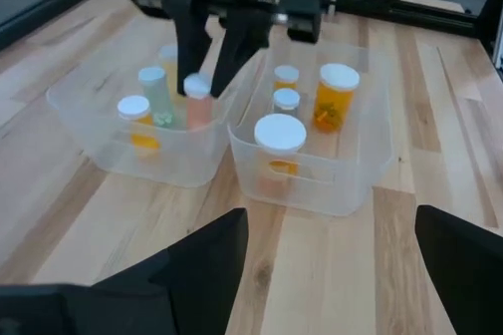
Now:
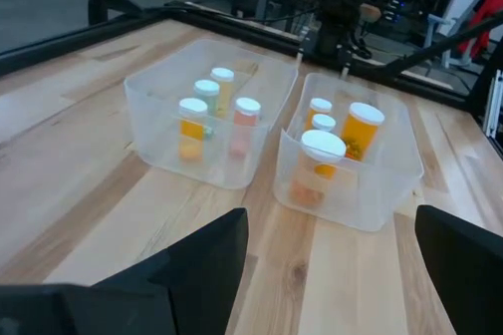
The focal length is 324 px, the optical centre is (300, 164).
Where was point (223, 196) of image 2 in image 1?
[185, 197]
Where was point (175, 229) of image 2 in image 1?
[134, 244]
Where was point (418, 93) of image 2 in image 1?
[418, 23]
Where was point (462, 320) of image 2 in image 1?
on the gripper
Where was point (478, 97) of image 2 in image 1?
[489, 18]
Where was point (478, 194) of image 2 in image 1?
[476, 149]
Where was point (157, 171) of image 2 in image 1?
[114, 178]
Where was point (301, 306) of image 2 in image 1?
[263, 314]
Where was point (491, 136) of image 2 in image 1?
[502, 67]
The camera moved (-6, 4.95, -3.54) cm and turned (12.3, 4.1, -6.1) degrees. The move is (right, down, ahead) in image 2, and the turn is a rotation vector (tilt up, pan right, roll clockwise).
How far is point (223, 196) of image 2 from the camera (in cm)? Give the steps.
Match in image 1: (185, 197)
Lens distortion: small
With the camera's turn undone = (185, 197) rotated by (-12.3, -4.1, 6.1) degrees = (145, 257)
Shift in x = 145 - 223 = -78 px
Pixels from centre = 145 - 300 = -155 px
Depth = (focal length * move right - pixels from centre * move ahead) / shift = (324 * (-6) - (-155) * (-3.54)) / (-78) = (-1944 - 548.7) / (-78) = -2492.7 / (-78) = 32.0 cm
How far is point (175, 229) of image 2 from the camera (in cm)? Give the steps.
Match in image 1: (134, 244)
Lens distortion: small
With the camera's turn undone = (134, 244) rotated by (-12.3, -4.1, 6.1) degrees = (76, 306)
Shift in x = 76 - 175 = -99 px
Pixels from centre = 76 - 300 = -224 px
Depth = (focal length * move right - pixels from centre * move ahead) / shift = (324 * (-6) - (-224) * (-3.54)) / (-99) = (-1944 - 792.96) / (-99) = -2736.96 / (-99) = 27.6 cm
